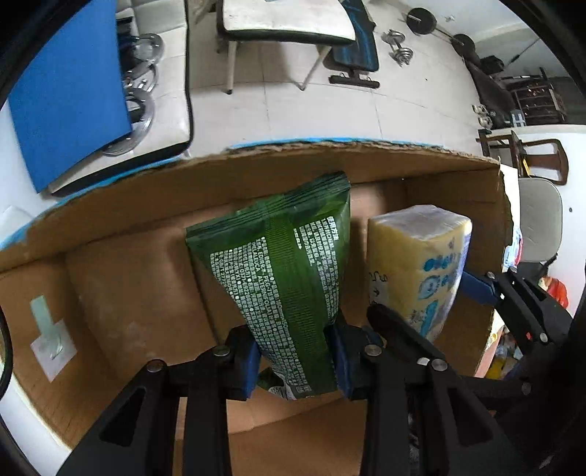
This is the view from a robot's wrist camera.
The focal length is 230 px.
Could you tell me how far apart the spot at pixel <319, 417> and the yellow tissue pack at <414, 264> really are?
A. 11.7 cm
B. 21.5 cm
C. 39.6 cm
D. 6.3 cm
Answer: B
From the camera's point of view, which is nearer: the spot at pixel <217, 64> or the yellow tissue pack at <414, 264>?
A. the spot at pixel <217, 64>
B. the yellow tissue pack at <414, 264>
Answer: B
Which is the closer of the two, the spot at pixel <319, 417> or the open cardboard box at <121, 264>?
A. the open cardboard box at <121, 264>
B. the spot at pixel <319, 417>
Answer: A
